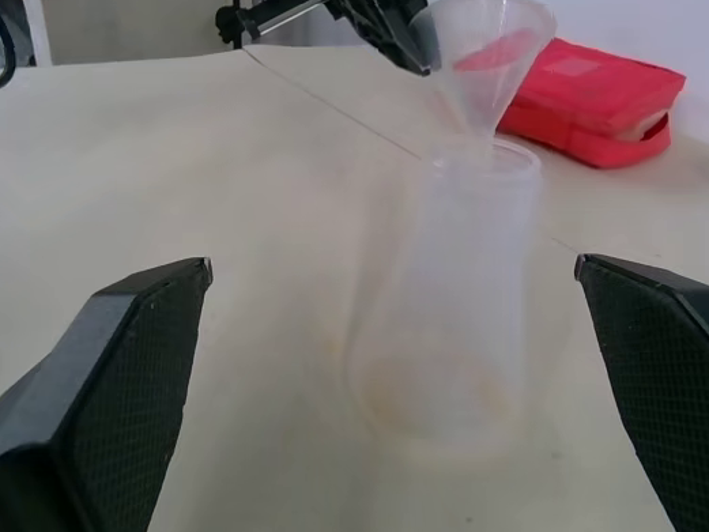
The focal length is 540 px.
- Distance of the point at [365, 422] from the lens? Report lengths in cm. A rough figure will do. Number only.
= 26
- depth of the point at [282, 14]
Report lengths in cm. A rough figure will do. Number only.
= 29
- Is the point at [623, 129] less than 26 centimeters away from where the picture was taken?
= no
- Please tell me the depth of the point at [113, 385] as seen from the camera. Report lengths in cm. A rough figure will do. Number only.
= 6
- For this image, determine the depth of the point at [116, 404]. Report lengths in cm. A rough figure will do. Number only.
= 7
- Let me know the depth of the point at [686, 329]. Report lengths in cm. A rough figure will do. Number only.
= 7
- how far the point at [365, 422] from the point at [623, 129]
Report lengths in cm. A rough figure will do. Number only.
= 46
